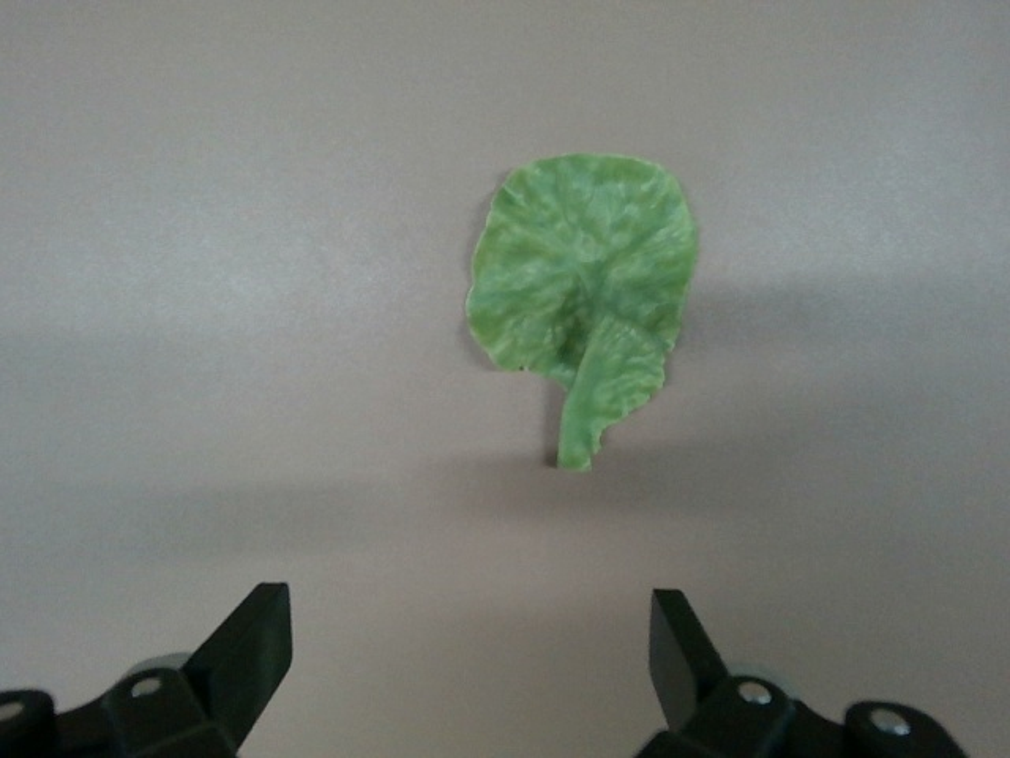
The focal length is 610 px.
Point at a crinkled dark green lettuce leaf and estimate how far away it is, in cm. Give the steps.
Pixel: (587, 248)
Endpoints: (472, 283), (678, 331)
Span in pixels = sqrt((678 - 472)^2 + (331 - 283)^2) = 212 px
True span: about 10.2 cm
Distance = focal length * true span / span in pixels = 610 * 10.2 / 212 = 29.3 cm
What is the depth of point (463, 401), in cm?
30.5
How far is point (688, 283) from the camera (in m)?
0.296
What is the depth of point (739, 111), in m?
0.288
